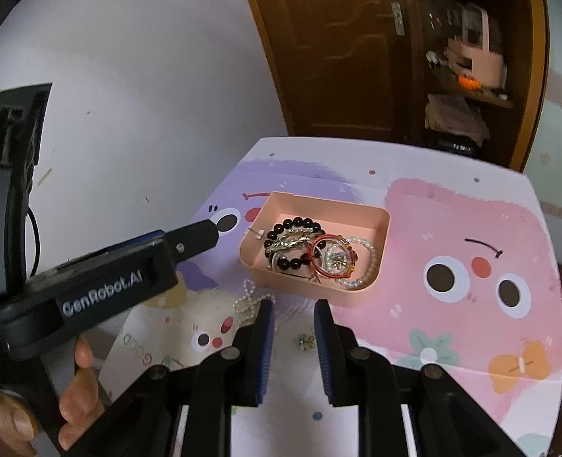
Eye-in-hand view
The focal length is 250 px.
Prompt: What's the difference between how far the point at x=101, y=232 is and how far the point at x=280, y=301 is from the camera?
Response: About 359 mm

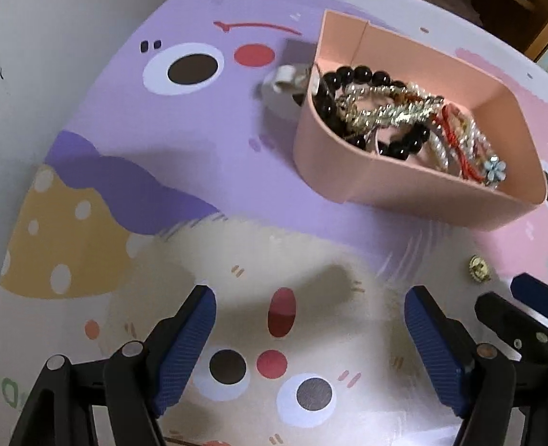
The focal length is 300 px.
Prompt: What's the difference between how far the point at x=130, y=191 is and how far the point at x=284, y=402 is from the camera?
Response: About 34 mm

